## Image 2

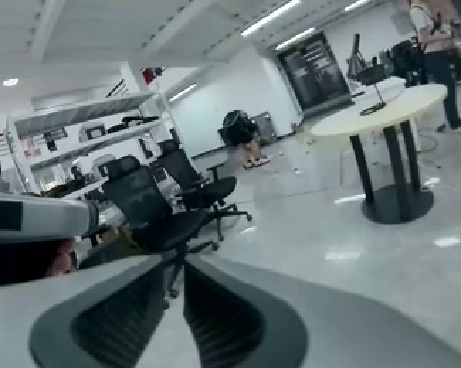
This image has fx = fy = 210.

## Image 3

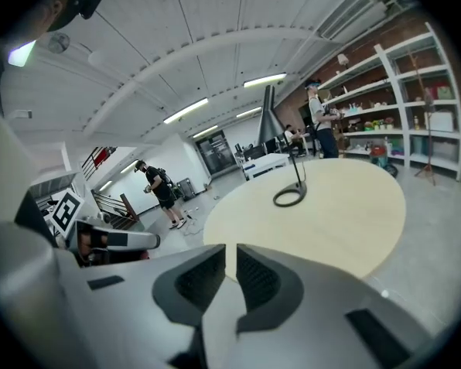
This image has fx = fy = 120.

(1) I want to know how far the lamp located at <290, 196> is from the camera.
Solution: Around 0.50 meters.
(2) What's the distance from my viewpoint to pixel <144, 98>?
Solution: Around 1.78 meters.
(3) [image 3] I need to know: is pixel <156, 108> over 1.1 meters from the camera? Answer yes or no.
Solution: Yes.
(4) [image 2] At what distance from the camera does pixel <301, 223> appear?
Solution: Around 1.94 meters.
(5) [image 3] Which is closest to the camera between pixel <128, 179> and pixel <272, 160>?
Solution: Pixel <272, 160>.
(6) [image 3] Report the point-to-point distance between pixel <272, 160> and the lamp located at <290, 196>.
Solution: Around 1.06 meters.
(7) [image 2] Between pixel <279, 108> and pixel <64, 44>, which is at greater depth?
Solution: Pixel <279, 108>.
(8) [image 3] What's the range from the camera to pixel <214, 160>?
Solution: Around 5.00 meters.
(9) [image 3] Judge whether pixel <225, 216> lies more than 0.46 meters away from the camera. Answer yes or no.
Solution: Yes.
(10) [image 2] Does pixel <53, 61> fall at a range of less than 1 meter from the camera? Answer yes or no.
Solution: No.
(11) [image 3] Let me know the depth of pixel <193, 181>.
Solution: Around 4.67 meters.
